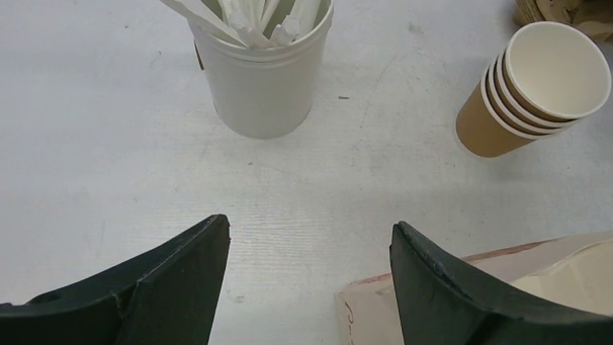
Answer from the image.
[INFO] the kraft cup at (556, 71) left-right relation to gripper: right
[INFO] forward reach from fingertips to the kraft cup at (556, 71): 20.6 cm
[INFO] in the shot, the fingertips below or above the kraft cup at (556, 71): below
